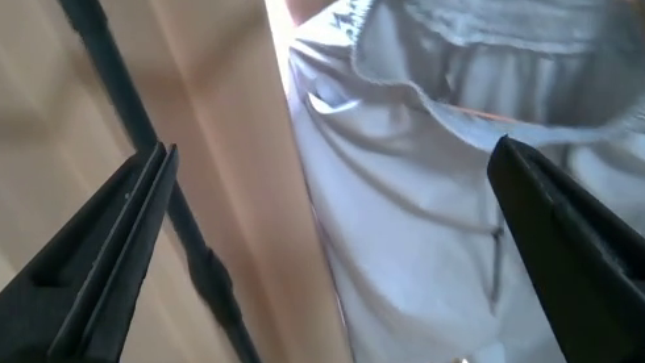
From the look of it, the spot at pixel (373, 0) is 35.5 cm from the camera.
From the spot at pixel (346, 191) to the spot at pixel (95, 146) it is 31.1 cm.
The spot at pixel (402, 312) sits 55.9 cm from the camera.
The spot at pixel (95, 146) is at a depth of 50.4 cm.
The camera sees the spot at pixel (287, 132) at a depth of 52.1 cm.
Along the camera's viewing axis, the spot at pixel (70, 166) is 52.7 cm out.
The spot at pixel (287, 132) and the spot at pixel (402, 312) are 27.2 cm apart.
